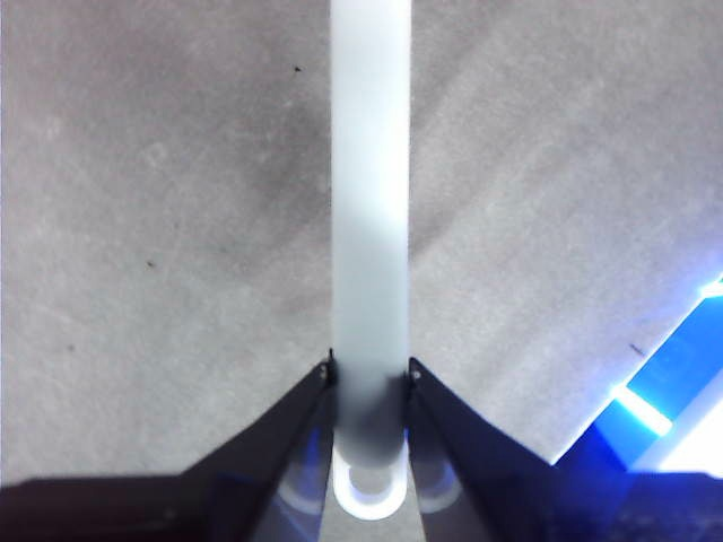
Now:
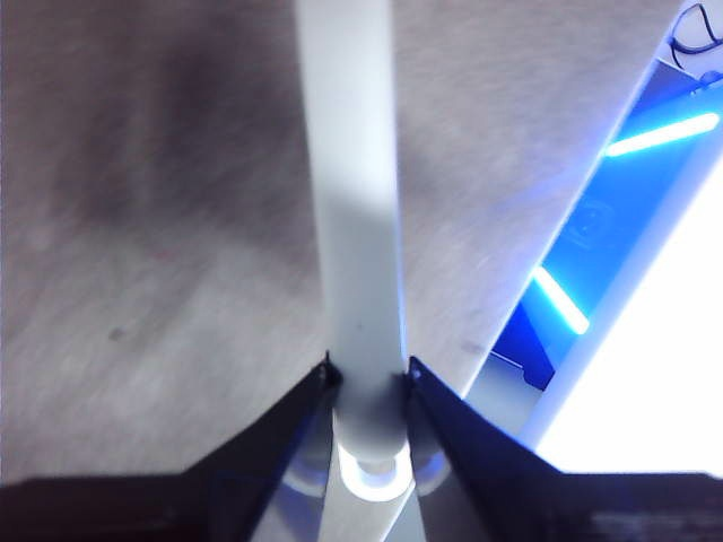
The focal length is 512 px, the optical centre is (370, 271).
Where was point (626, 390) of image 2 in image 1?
out of view
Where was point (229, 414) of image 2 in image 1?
[419, 353]
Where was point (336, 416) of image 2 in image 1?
moved
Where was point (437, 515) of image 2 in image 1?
on the gripper
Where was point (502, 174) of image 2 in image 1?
[693, 217]
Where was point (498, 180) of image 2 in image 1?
[690, 221]
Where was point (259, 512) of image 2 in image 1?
on the gripper
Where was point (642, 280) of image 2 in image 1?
out of view
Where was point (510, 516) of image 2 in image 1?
on the gripper
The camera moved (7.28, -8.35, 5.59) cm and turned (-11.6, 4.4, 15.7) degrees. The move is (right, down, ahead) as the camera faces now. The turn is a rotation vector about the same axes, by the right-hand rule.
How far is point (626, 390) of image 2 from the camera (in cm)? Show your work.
Same point in image 1: out of view, so can't triangulate
Estimated depth ≈ 22.8 cm
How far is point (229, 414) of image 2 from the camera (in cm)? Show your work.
Same point in image 1: (419, 353)
Lens distortion: small
Without the rotation = (419, 353) rotated by (11.6, -4.4, -15.7) degrees = (386, 239)
Shift in y = 239 - 414 = -175 px
Pixels from centre = 239 - 271 = -32 px
Depth = (focal length · move down - pixels from centre · move ahead) / shift = (512 · (-8.35) - (-32) · 5.59) / (-175) = (-4275.2 - (-178.88)) / (-175) = -4096.32 / (-175) = 23.4 cm
